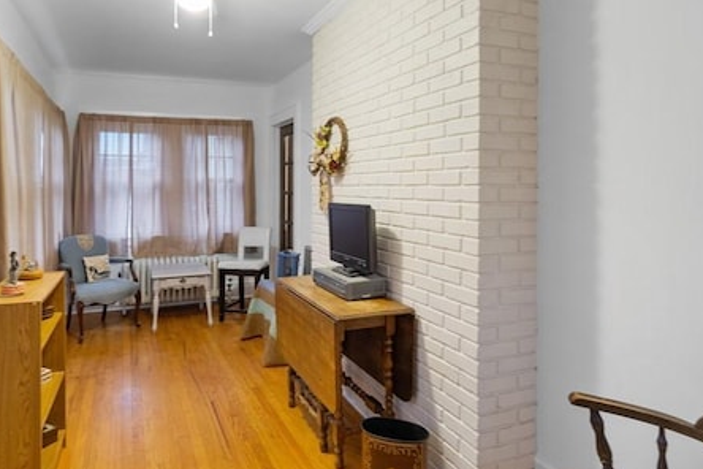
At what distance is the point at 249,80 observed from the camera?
194 inches

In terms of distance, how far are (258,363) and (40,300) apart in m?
2.06

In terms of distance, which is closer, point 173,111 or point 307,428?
point 307,428

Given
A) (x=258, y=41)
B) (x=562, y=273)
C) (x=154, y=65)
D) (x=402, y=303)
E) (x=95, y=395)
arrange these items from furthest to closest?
(x=154, y=65) → (x=258, y=41) → (x=95, y=395) → (x=402, y=303) → (x=562, y=273)

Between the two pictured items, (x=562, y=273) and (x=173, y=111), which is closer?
(x=562, y=273)

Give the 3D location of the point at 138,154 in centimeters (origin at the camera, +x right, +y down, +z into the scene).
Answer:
(-233, -87, 470)

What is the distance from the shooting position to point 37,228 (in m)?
3.02

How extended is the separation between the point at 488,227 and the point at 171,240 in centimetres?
392

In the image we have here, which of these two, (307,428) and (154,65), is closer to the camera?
(307,428)

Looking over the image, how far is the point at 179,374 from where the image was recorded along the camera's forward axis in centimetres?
327

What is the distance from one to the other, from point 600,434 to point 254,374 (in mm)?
2406

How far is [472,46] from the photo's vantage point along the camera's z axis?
74.3 inches

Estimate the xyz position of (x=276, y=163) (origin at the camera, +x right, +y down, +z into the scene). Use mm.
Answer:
(-904, -835, 5281)

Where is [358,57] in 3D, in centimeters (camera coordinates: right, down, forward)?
(3, -107, 273)

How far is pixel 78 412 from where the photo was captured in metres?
2.64

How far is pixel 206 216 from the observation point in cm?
506

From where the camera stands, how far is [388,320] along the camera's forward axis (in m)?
2.27

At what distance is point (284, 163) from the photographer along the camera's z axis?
17.1ft

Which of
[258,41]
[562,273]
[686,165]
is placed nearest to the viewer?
[686,165]

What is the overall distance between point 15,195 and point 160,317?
2.52 m

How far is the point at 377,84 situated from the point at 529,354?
1.53 meters

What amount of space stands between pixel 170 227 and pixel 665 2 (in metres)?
4.55

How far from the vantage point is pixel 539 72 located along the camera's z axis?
1.99 meters
